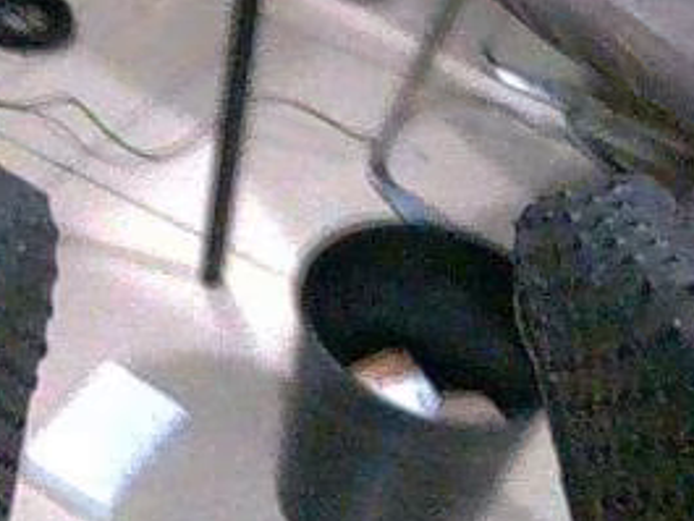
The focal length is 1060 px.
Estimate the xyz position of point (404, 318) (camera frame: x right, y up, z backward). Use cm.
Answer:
(5.3, -5.4, -105.5)

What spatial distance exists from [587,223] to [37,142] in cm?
133.8

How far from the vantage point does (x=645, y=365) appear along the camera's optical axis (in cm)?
8.2

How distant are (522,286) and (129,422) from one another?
0.999 meters

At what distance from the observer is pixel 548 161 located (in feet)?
4.952

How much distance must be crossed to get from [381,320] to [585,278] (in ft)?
3.163

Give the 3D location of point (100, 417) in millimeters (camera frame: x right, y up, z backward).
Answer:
(-244, -155, -1059)

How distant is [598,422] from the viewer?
0.292 feet

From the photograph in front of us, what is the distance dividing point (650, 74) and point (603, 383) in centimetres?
95.3

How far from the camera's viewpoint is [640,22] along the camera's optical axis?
1007 millimetres

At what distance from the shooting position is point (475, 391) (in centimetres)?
105.2

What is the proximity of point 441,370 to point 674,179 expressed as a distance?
1.955 ft

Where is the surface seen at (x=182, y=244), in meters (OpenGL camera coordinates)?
(-0.197, 0.018, -1.263)

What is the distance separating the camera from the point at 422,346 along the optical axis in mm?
1067

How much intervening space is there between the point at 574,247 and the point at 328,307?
90.9 cm

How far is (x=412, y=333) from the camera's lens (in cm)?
106.4

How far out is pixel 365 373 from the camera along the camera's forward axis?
105.0 centimetres

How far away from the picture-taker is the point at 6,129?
136.3 cm
